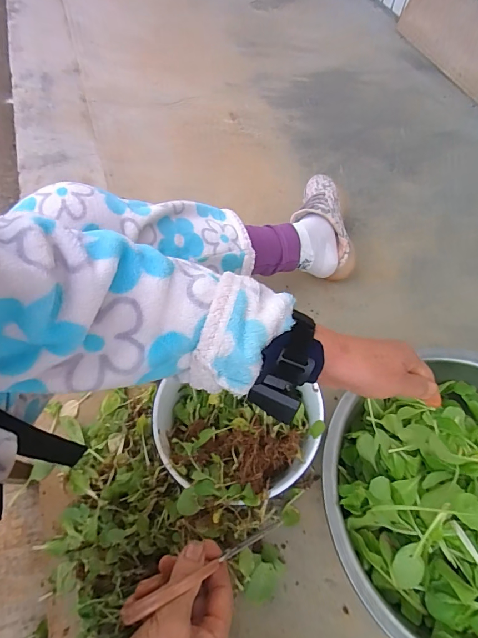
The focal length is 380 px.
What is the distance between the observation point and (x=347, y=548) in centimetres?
45.4

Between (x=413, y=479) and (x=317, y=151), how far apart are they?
810mm

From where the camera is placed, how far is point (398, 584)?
44.7 cm

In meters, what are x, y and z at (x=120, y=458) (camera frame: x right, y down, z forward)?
(-0.205, 0.241, 0.695)

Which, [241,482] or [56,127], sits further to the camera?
[56,127]

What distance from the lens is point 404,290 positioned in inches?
29.55

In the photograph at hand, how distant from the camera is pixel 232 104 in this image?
1.081m

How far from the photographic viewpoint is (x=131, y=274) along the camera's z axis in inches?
10.65

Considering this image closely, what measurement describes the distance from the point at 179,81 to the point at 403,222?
82.2 centimetres

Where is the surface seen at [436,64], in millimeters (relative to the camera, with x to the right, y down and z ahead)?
(715, -924, 1244)

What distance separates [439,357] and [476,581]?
11.00 inches

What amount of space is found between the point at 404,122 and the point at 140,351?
3.676ft

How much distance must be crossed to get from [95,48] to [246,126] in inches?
25.27

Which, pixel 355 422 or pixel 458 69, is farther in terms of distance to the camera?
pixel 458 69

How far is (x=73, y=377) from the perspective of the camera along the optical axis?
28.2 cm

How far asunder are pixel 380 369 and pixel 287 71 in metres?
1.235

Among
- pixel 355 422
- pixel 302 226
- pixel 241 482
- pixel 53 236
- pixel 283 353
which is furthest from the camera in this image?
pixel 302 226

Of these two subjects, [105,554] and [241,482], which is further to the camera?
[105,554]

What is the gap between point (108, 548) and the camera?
0.637 m

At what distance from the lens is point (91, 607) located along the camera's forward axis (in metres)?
0.641

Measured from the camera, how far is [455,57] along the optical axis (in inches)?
46.69

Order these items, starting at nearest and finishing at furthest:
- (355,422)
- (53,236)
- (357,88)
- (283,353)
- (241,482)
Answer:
(53,236) → (283,353) → (241,482) → (355,422) → (357,88)

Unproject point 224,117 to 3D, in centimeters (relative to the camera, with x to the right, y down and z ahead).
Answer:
(-4.0, -57.1, 103.2)
